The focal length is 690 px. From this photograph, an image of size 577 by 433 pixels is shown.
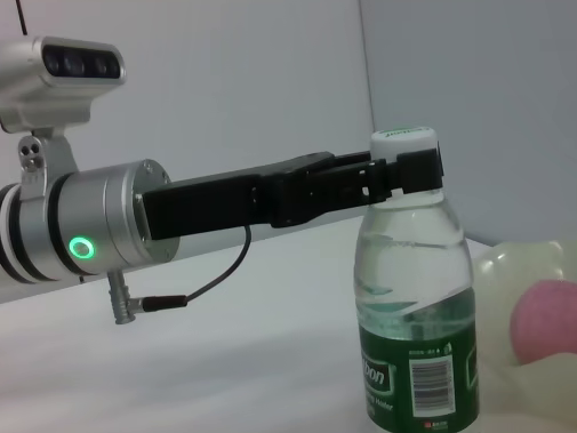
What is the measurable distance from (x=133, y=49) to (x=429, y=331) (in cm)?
52.9

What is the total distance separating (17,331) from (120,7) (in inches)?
13.61

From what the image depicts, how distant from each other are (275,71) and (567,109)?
348mm

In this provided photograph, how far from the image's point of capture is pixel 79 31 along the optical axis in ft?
2.364

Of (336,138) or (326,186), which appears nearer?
(326,186)

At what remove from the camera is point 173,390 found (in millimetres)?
492

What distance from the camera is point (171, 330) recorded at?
0.593 meters

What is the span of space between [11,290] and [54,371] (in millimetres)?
249

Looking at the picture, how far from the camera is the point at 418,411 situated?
0.345m

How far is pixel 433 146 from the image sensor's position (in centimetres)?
32.8

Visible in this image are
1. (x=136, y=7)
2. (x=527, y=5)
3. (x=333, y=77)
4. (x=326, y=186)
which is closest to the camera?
(x=326, y=186)

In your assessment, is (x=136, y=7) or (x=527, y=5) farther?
(x=136, y=7)

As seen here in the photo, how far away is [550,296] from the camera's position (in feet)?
1.412

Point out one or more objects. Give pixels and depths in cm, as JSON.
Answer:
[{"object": "peach", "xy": [567, 323], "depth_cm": 41.7}]

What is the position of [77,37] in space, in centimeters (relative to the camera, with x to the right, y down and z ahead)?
(-21.9, -18.6, 72.1)

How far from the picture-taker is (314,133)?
0.846 metres

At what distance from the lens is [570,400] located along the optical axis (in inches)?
14.80

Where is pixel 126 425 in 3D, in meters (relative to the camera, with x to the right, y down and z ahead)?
(-0.105, 0.135, 0.453)
